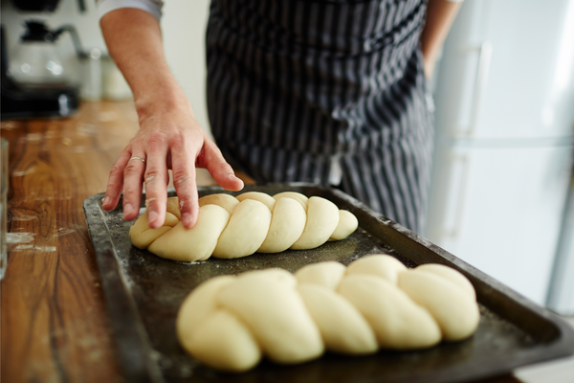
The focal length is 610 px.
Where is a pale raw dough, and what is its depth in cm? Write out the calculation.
Pixel: (325, 311)
Endpoints: (176, 326), (474, 300)
Apparent span = √((474 - 176)² + (326 - 300)²) = 299 px
Physical span ≈ 25.0 cm
Depth = focal length · physical span / apparent span = 610 · 25.0 / 299 = 51.0 cm
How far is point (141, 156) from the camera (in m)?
0.672
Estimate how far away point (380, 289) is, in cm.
52.0
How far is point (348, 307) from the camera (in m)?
0.509
